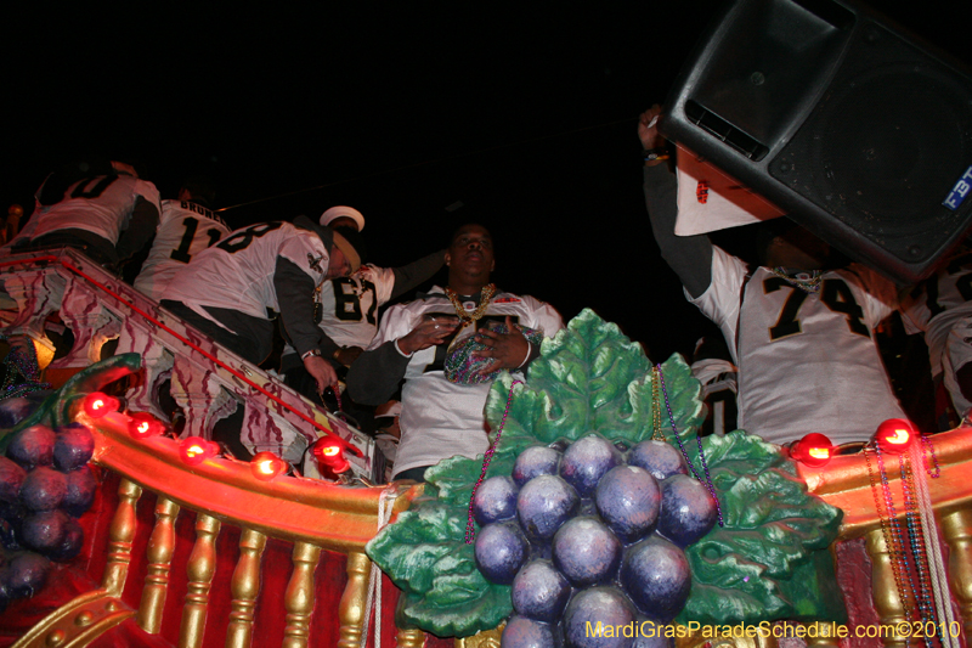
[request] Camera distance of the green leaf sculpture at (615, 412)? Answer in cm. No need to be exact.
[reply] Approximately 244 centimetres
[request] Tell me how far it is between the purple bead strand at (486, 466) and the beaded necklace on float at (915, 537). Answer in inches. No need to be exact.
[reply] Approximately 44 inches
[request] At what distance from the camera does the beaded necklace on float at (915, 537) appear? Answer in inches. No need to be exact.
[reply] Approximately 90 inches
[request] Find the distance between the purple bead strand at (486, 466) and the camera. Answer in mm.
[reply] Approximately 2475 millimetres
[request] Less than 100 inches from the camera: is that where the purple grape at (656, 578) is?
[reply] Yes
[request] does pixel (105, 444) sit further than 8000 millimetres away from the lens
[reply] No
